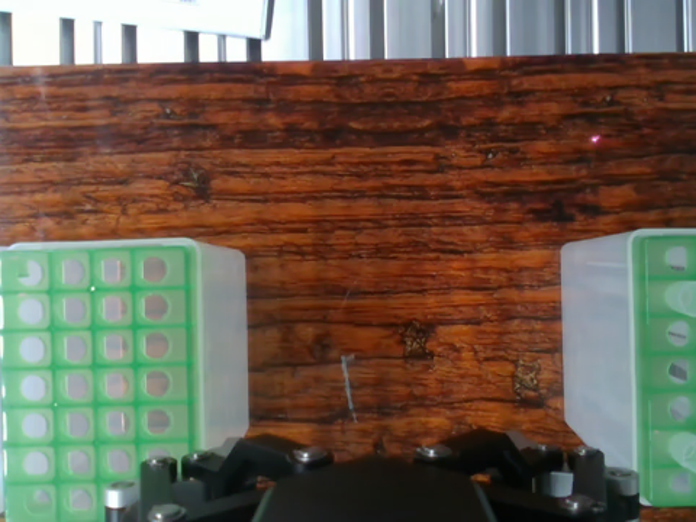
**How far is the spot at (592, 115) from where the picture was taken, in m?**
About 0.419m.

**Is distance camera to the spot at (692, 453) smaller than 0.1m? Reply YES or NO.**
NO

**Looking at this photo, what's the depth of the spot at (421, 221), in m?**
About 0.425m.

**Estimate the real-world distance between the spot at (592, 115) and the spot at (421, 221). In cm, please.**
Just about 13.1cm.

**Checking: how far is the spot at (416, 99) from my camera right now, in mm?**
The spot at (416, 99) sits about 424mm away.

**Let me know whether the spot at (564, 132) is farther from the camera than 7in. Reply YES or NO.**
YES

